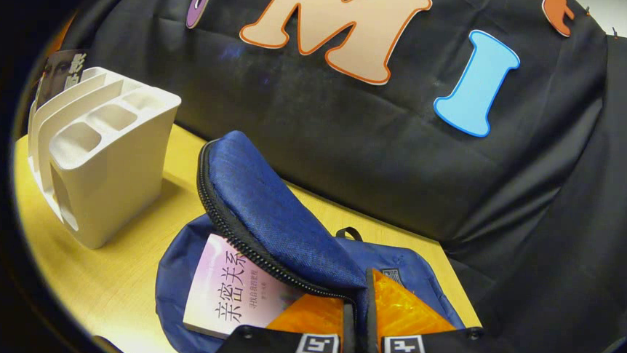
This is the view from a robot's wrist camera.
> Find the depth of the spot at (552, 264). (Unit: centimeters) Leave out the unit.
39.8
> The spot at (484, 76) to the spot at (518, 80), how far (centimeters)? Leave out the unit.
12.5
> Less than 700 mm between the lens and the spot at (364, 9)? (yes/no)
yes
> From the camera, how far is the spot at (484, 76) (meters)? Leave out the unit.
0.410
